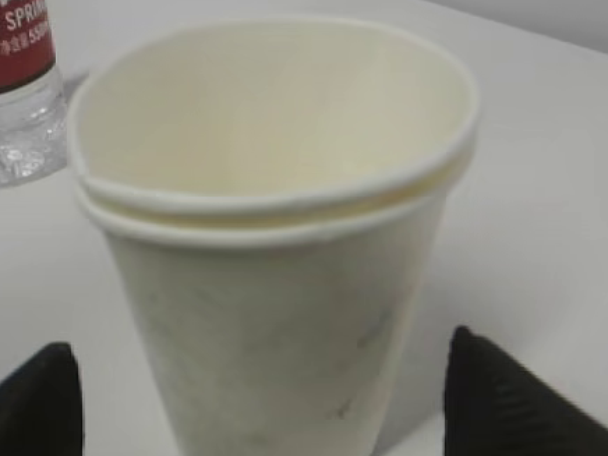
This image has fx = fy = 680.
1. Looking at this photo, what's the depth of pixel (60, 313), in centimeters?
About 20.0 cm
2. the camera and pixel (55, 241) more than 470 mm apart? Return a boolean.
False
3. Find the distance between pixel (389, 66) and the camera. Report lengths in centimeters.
About 14.7 cm
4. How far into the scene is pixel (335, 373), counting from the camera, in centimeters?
About 12.6 cm
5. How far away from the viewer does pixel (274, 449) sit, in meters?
About 0.138 m
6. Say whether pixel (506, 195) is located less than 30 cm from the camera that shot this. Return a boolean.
True
